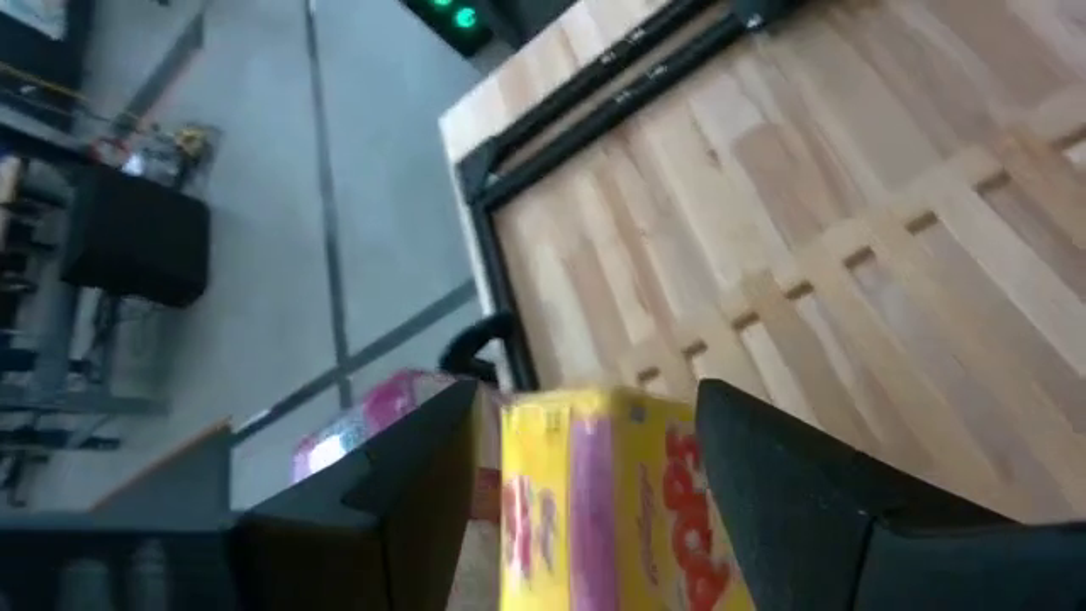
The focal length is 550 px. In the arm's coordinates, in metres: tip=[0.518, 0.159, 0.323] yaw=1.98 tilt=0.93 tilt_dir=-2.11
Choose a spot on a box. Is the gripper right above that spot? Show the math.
Box: pixel (593, 499)
Where the gripper would land: (876, 480)
Error right in the image ~ -0.020 m
Error up in the image ~ -0.018 m
Image right, in the arm's axes = (cos(yaw), sin(yaw)) = (cos(1.98), sin(1.98)) = (-0.398, 0.917)
Image up, in the arm's axes = (-sin(yaw), cos(yaw)) = (-0.917, -0.398)
Move = error right * image right + error up * image up = -0.020 * (-0.398, 0.917) + (-0.018) * (-0.917, -0.398) = (0.024, -0.011) m
Goal = tip + move = (0.518, 0.159) + (0.024, -0.011) = (0.542, 0.148) m
Distance to move = sqrt(0.024**2 + (-0.011)**2) = 0.026 m
Lined up (within 0.02 m)? 0.026 >= 0.02, so no
